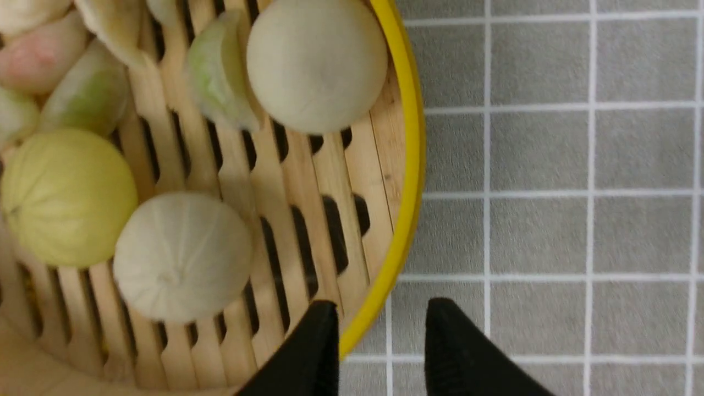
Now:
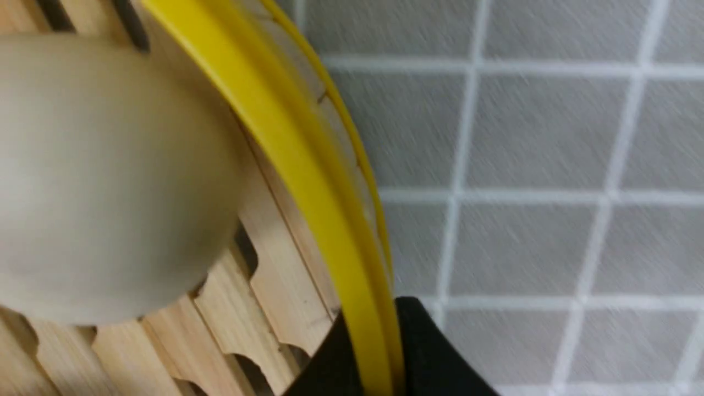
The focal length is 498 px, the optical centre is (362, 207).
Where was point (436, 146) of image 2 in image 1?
[471, 162]
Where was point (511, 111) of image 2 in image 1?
[515, 138]
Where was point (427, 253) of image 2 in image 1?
[471, 236]
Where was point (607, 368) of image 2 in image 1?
[620, 333]
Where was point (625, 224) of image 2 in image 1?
[608, 212]
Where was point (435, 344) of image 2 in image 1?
on the gripper
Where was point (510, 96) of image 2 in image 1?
[513, 129]
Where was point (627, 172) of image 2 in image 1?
[600, 175]
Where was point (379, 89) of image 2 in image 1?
[433, 128]
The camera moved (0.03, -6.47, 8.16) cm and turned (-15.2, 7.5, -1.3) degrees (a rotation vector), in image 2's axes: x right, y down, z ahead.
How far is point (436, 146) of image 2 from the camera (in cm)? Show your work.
Match in image 1: (471, 162)
Lens distortion: small
With the camera's turn undone = (471, 162) rotated by (15.2, -7.5, 1.3) degrees = (411, 26)
Disparity in y = 26 − 146 = -120 px
Pixels from centre = 26 − 207 = -181 px
Depth = (focal length × move down − pixels from centre × move ahead) / disparity = (498 × (-6.47) − (-181) × 8.16) / (-120) = (-3222.06 − (-1476.96)) / (-120) = -1745.1 / (-120) = 14.5 cm
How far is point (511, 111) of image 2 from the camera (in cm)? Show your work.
Match in image 1: (515, 138)
Lens distortion: small
With the camera's turn undone = (515, 138) rotated by (15.2, -7.5, 1.3) degrees = (457, 2)
Disparity in y = 2 − 111 = -109 px
Pixels from centre = 2 − 207 = -205 px
Depth = (focal length × move down − pixels from centre × move ahead) / disparity = (498 × (-6.47) − (-205) × 8.16) / (-109) = (-3222.06 − (-1672.8)) / (-109) = -1549.26 / (-109) = 14.2 cm
